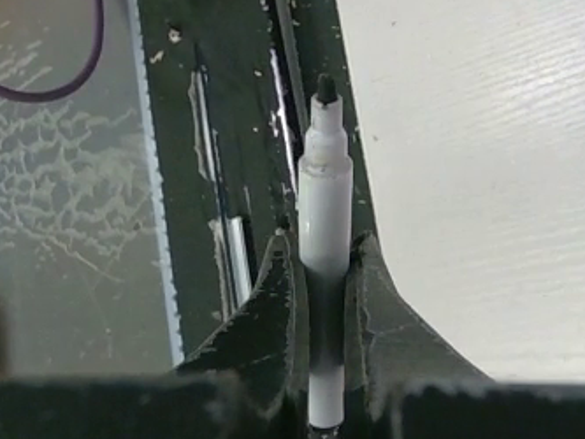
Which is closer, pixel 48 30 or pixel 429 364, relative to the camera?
pixel 429 364

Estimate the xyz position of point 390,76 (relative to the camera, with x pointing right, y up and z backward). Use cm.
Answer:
(5.1, 7.4, -34.6)

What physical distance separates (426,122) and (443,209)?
0.145ft

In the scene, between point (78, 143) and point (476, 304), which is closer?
point (476, 304)

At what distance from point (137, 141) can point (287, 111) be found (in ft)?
0.449

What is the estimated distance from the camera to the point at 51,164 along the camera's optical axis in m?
0.556

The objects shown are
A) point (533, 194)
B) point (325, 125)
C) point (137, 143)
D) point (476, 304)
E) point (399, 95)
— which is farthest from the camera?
point (137, 143)

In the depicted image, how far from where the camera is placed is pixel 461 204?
0.321 meters

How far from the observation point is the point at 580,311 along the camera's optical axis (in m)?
0.286

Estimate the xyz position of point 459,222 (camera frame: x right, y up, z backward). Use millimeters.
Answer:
(79, -1, -322)

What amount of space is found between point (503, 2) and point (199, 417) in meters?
0.307

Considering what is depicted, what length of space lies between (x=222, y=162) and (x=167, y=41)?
0.097 metres

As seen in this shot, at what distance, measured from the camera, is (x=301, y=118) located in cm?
39.9

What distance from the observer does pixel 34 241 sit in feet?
1.884

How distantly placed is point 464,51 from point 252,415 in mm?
303

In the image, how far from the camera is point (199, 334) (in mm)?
441

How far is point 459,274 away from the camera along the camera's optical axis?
12.74 inches

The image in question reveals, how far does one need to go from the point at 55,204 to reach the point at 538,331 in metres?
0.394

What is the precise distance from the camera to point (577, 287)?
0.286 meters

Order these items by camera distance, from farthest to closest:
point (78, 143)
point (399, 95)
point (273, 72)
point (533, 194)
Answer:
point (78, 143), point (273, 72), point (399, 95), point (533, 194)

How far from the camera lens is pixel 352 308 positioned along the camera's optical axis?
10.6 centimetres

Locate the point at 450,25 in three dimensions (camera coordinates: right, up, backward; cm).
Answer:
(7.6, 9.4, -32.1)

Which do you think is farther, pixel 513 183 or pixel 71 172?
pixel 71 172
